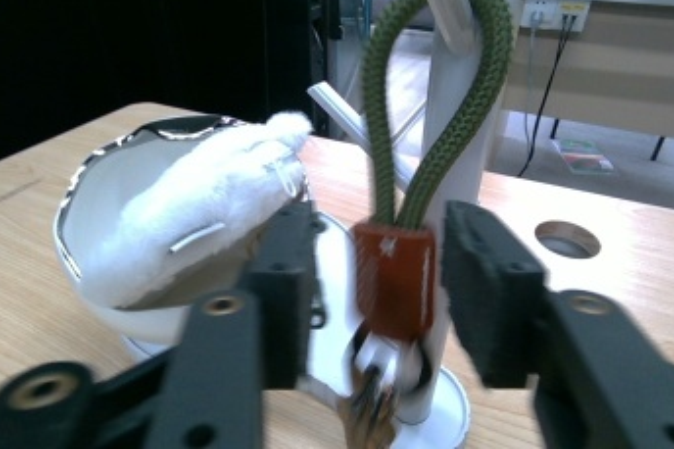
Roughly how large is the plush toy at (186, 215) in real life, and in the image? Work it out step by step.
True size ≈ 13.0 cm
Edges: (82, 292), (310, 126)
Size in pixels = √((310 − 82)² + (292 − 126)²) = 282 px
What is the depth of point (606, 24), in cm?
115.7
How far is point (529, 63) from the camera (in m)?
1.271
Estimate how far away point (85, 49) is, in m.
1.116
